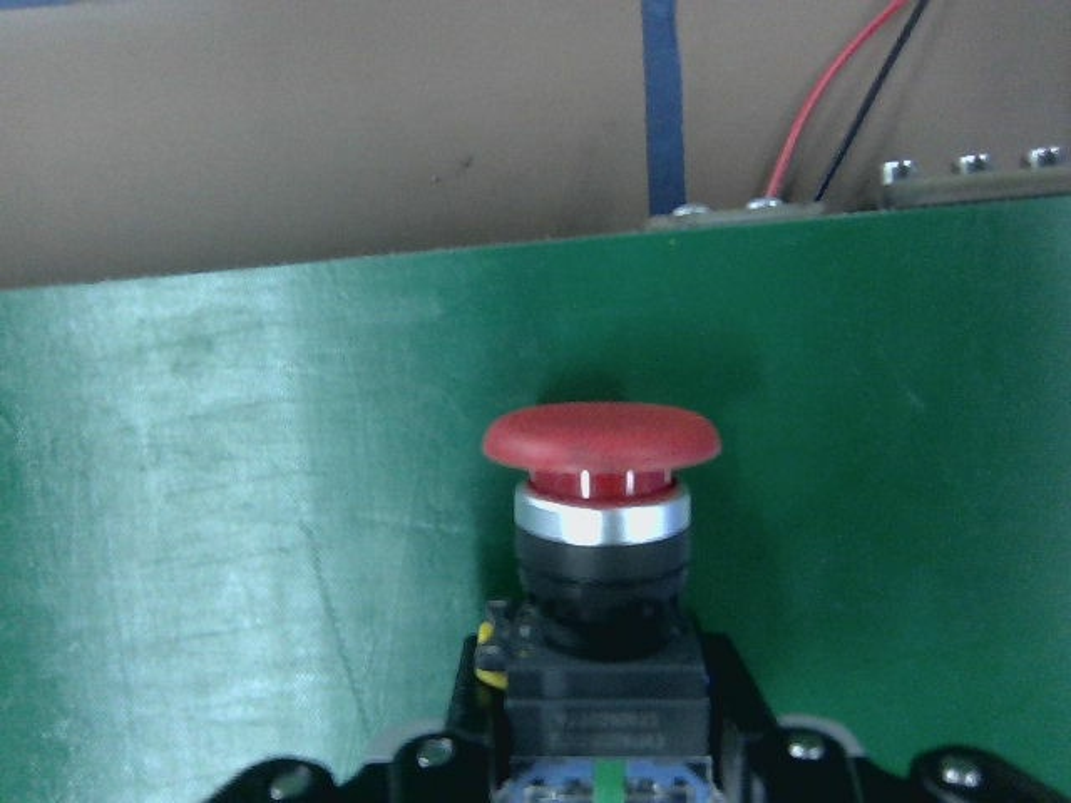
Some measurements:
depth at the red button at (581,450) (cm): 13.4
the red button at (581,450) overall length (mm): 42
